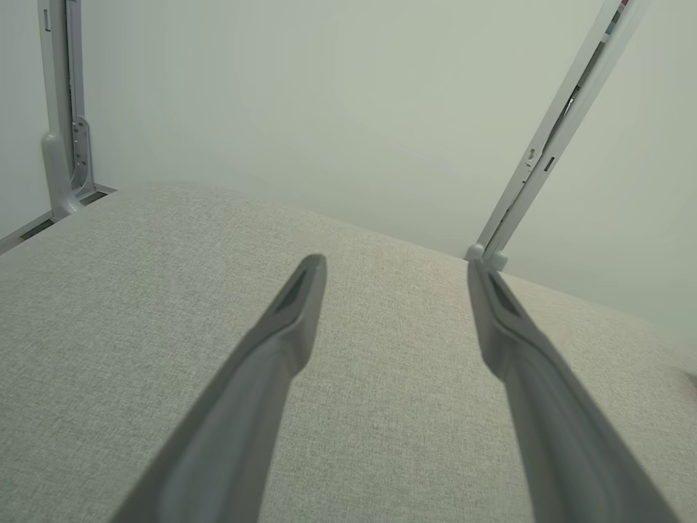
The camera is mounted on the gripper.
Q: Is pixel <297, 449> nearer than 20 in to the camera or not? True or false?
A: true
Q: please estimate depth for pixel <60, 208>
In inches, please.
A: 31.3 in
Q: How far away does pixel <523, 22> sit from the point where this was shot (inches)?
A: 24.5 in
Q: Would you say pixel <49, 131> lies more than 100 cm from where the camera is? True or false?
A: false
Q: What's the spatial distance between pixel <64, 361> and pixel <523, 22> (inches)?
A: 32.7 in
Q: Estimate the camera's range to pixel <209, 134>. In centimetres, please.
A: 81.6 cm
